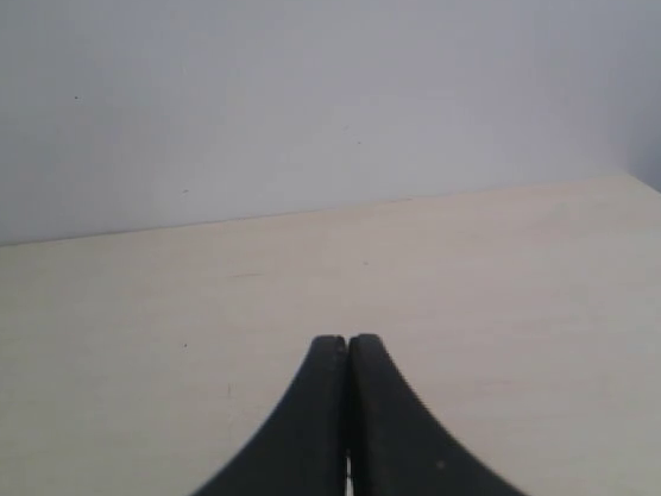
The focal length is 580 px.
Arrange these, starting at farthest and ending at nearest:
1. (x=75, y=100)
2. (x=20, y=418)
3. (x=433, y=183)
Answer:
(x=433, y=183), (x=75, y=100), (x=20, y=418)

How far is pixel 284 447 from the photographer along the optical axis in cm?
7.9

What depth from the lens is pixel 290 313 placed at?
49.5 cm

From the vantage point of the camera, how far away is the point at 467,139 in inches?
26.43

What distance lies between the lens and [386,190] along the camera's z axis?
0.694 meters

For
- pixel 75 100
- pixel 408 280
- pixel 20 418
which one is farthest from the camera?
pixel 75 100

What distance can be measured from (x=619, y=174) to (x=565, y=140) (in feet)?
0.284

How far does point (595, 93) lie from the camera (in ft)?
2.166

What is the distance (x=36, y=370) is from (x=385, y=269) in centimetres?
29.7

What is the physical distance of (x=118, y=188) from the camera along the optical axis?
2.194 feet

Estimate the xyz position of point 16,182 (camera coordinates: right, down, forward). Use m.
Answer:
(-0.345, -0.072, 0.652)

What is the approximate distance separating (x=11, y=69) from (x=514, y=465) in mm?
585

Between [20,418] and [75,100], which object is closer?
[20,418]

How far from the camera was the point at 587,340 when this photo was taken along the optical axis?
1.403 ft

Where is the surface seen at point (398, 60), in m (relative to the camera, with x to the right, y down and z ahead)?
(0.074, -0.203, 0.623)

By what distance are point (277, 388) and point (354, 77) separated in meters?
0.366

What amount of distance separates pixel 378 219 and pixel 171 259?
0.227 m

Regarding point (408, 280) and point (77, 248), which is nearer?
point (408, 280)

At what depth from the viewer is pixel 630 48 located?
0.642 m

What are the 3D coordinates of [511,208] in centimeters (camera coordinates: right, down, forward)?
(20.0, -4.3, 64.4)

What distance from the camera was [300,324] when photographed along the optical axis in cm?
47.8

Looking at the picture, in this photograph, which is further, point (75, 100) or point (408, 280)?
point (75, 100)

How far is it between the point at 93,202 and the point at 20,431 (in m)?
0.332
